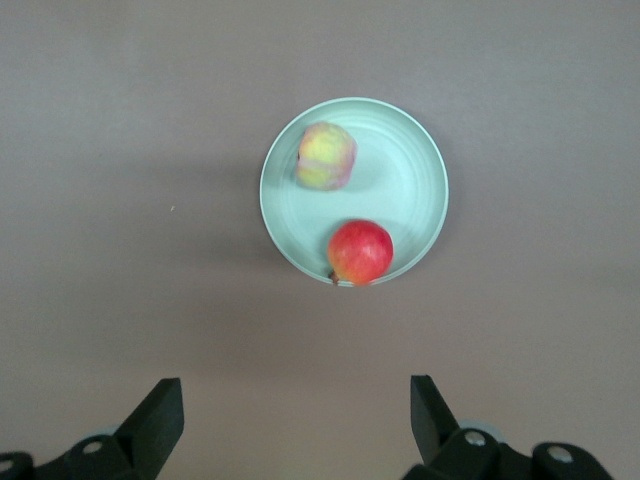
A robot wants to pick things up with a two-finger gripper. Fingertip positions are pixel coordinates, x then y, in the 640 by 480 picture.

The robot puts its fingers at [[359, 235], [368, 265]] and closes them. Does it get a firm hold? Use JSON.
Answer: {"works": false, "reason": "too_narrow"}

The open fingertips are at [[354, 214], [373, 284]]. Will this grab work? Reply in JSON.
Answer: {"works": true}

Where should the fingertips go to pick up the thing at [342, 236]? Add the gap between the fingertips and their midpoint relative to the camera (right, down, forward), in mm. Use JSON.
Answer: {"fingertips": [[322, 247], [397, 256]], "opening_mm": 90, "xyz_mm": [45, 12, 464]}

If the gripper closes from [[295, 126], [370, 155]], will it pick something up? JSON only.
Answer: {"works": true}

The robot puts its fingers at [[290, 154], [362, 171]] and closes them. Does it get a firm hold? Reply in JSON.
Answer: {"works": true}

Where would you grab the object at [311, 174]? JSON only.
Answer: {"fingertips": [[292, 146], [362, 167]]}

